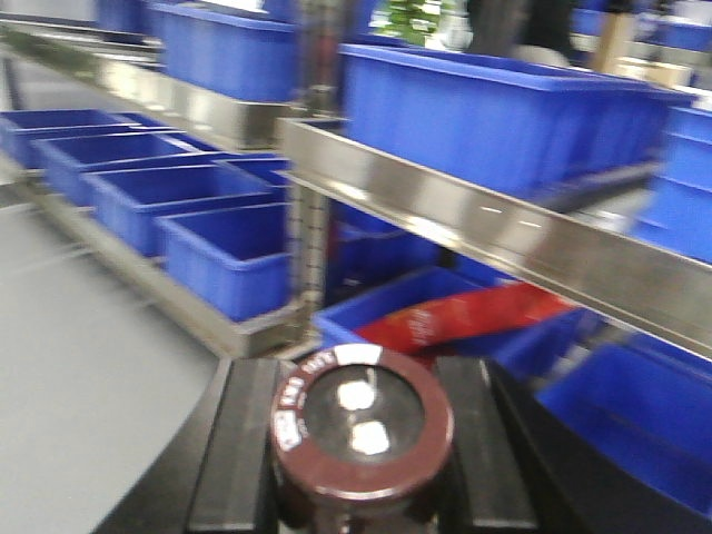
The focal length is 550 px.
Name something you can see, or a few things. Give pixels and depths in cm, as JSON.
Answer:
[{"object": "cylindrical capacitor", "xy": [362, 427], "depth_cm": 9.6}]

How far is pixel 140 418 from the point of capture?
1.464 m

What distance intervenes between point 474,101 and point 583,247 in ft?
0.820

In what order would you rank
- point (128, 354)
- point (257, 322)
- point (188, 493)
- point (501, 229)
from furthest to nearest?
point (128, 354) → point (257, 322) → point (501, 229) → point (188, 493)

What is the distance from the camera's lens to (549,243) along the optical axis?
0.697 metres

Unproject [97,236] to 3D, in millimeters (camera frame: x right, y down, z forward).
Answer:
(-778, -38, 1658)

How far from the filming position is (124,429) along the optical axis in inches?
56.33

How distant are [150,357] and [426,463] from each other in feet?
5.709

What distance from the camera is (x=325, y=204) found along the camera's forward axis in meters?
1.150

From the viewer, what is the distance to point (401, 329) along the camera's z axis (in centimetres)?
129.0

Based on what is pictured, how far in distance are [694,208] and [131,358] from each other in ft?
5.124

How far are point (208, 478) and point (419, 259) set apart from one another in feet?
5.179

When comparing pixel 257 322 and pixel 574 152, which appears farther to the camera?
pixel 257 322

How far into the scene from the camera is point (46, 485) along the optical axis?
126.9 centimetres

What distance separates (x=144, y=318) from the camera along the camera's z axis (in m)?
1.853

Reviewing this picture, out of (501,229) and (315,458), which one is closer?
(315,458)

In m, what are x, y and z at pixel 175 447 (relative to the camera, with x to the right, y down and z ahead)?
(-0.031, 0.034, 0.094)

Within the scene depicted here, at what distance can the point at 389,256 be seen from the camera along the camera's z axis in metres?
1.606
